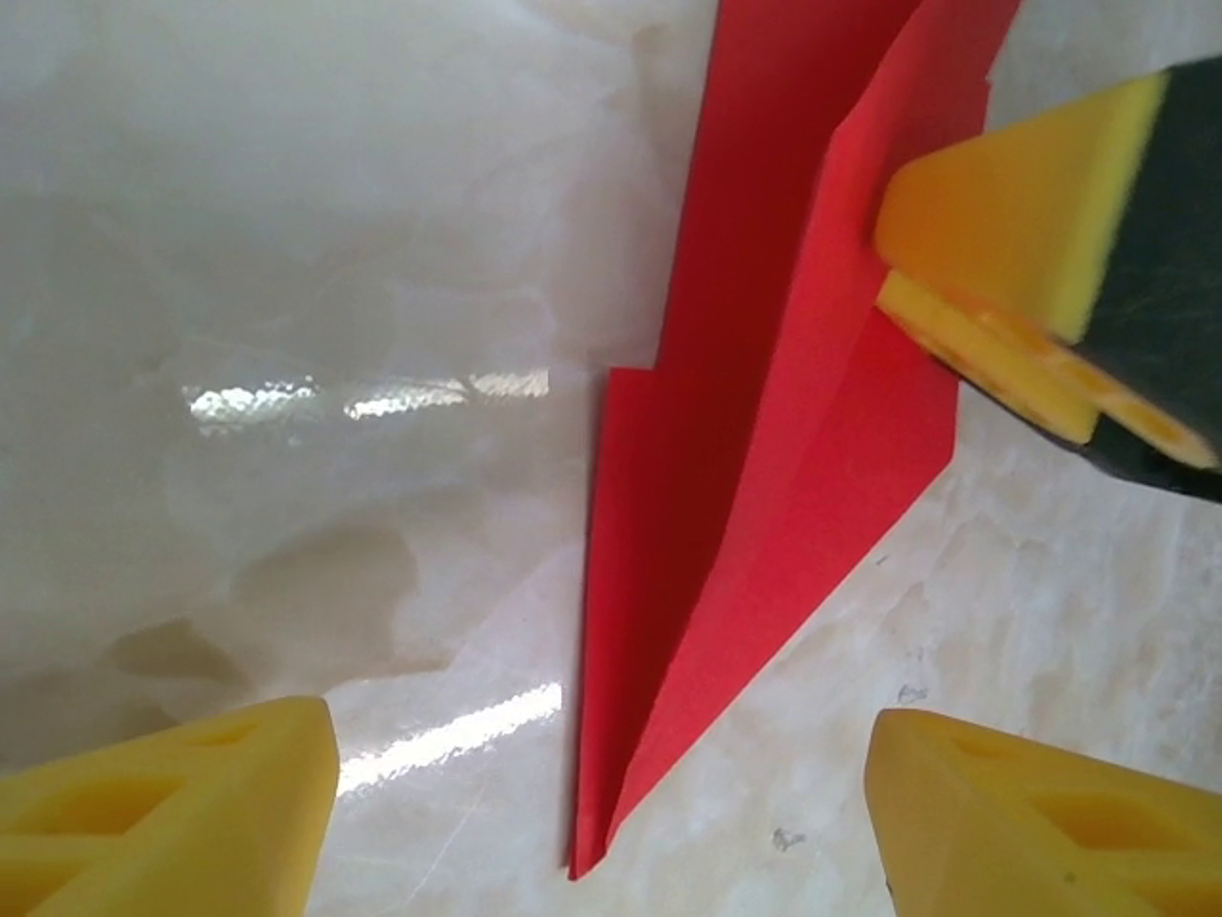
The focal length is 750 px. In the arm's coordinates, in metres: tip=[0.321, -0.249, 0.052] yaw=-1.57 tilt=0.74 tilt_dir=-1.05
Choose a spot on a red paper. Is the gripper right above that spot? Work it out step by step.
Red paper: at (799, 123)
Where the gripper would land: (465, 655)
Error right in the picture ≈ 0.048 m
Error up in the picture ≈ 0.087 m
Picture right, in the arm's axes = (cos(yaw), sin(yaw)) = (cos(-1.57), sin(-1.57)) = (0.001, -1.000)
Picture up, in the arm's axes = (-sin(yaw), cos(yaw)) = (1.000, 0.001)
Move = error right × picture right + error up × picture up = 0.048 × (0.001, -1.000) + 0.087 × (1.000, 0.001) = (0.087, -0.048) m
New position = tip + move = (0.321, -0.249) + (0.087, -0.048) = (0.408, -0.297) m
Length of the move = √(0.087² + (-0.048)²) = 0.099 m
Lined up (within 0.02 m)? 0.099 ≥ 0.02, so no
